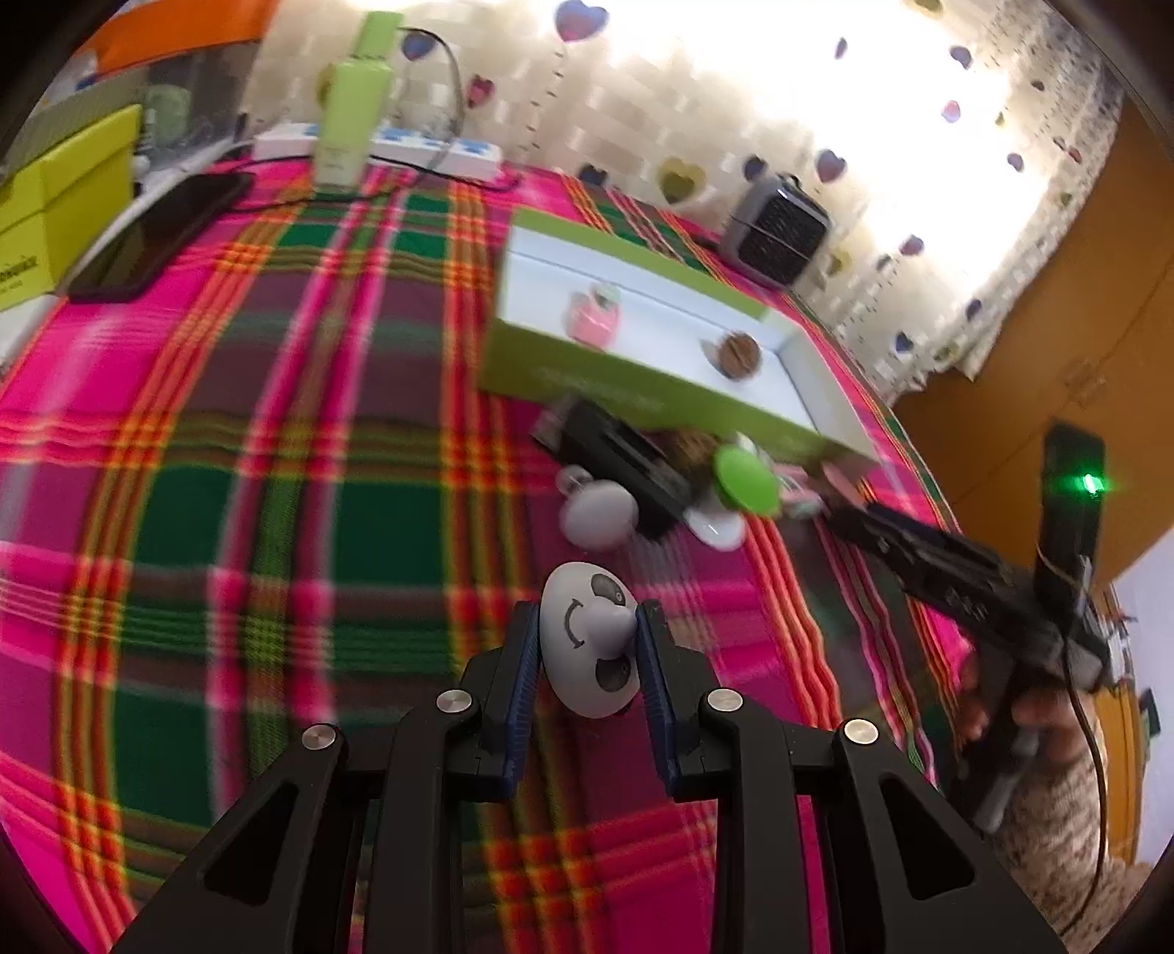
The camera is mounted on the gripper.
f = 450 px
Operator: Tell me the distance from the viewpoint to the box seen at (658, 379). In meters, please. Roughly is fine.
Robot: Around 0.18 m.
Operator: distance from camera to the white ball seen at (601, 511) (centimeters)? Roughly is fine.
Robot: Around 15 cm.
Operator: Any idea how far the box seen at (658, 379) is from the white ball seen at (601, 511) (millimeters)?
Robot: Around 70 mm.
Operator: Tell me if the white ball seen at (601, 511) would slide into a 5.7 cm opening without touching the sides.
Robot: Yes.
